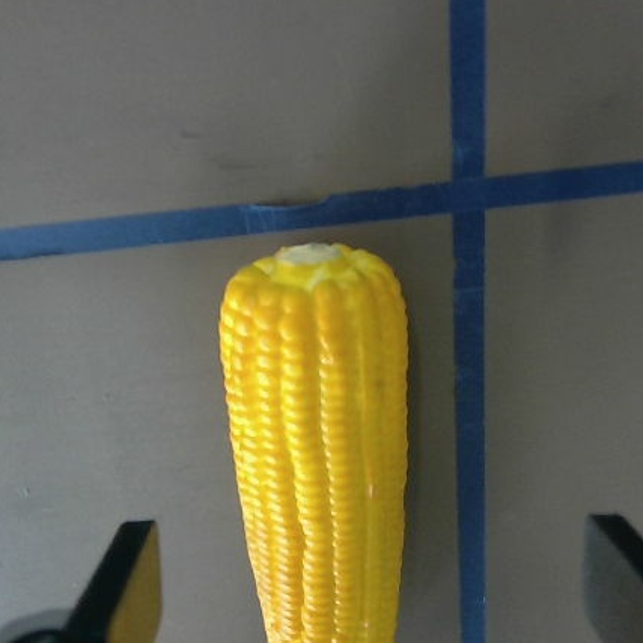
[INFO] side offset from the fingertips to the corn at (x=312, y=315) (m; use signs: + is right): -0.012
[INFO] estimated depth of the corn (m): 0.175
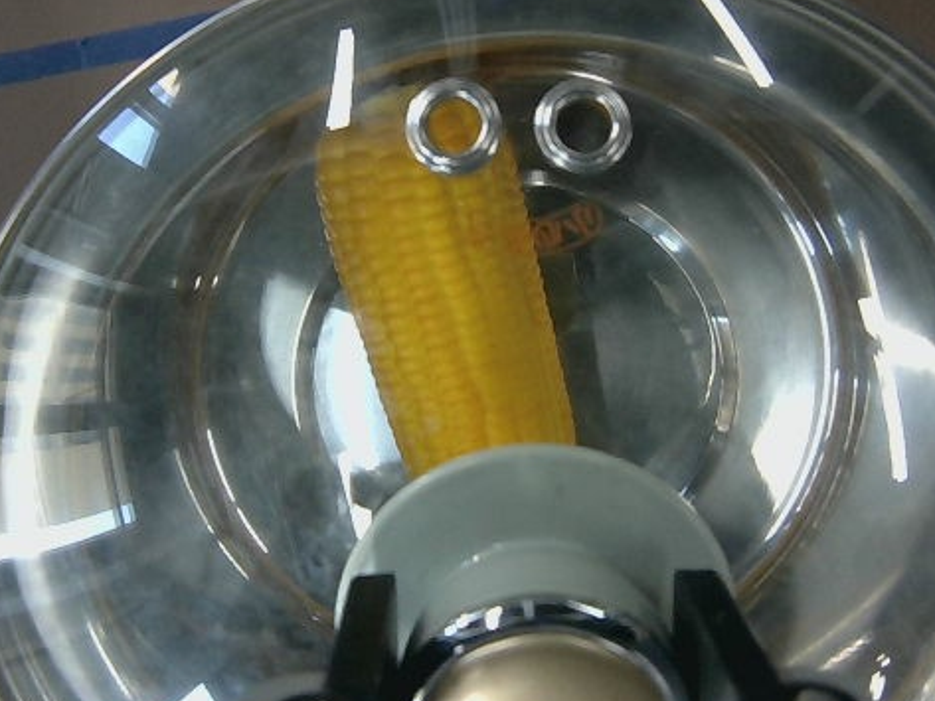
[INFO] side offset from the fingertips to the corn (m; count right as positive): -0.020
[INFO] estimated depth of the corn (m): 0.214
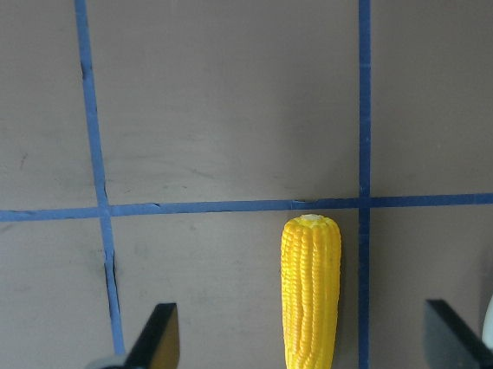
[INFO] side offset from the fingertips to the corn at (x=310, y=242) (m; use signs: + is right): 0.024
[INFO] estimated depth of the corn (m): 0.326
